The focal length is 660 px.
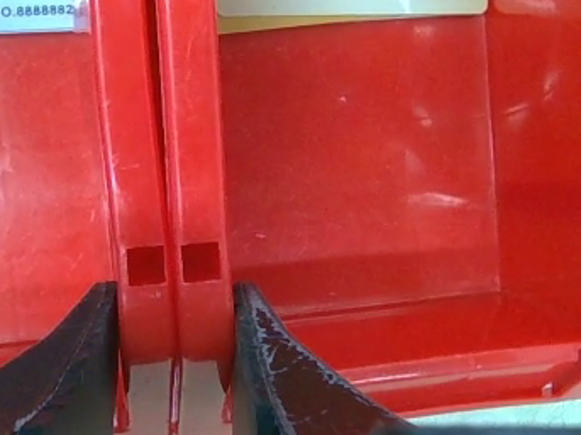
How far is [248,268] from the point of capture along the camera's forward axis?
0.198 m

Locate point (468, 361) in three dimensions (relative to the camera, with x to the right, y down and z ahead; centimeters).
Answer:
(4.4, 3.6, 17.1)

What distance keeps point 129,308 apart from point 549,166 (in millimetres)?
129

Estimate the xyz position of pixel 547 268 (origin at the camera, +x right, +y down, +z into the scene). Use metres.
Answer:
(0.073, 0.014, 0.198)

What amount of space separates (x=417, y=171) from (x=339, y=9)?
0.056 m

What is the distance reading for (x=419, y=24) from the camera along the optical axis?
0.676 feet

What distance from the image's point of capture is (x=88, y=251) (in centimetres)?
18.7

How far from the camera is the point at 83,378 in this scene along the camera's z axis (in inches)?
3.46

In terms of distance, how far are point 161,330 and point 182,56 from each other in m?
0.051

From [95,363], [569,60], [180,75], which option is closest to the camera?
[95,363]

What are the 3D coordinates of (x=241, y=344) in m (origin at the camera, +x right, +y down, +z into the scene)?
(-0.008, 0.020, 0.107)

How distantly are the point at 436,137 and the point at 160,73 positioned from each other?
0.115 meters

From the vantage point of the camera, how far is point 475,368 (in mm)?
172

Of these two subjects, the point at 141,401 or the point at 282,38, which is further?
the point at 282,38

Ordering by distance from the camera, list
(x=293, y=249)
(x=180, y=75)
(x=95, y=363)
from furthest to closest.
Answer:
1. (x=293, y=249)
2. (x=180, y=75)
3. (x=95, y=363)

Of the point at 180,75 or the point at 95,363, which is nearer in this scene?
the point at 95,363

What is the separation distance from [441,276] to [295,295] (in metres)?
0.047

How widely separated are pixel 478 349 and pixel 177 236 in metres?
0.091

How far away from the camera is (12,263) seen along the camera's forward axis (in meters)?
0.182

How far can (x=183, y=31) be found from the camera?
11.7 centimetres

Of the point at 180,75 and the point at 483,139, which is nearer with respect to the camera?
the point at 180,75

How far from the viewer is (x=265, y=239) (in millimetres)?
200

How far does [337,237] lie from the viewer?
0.207 meters
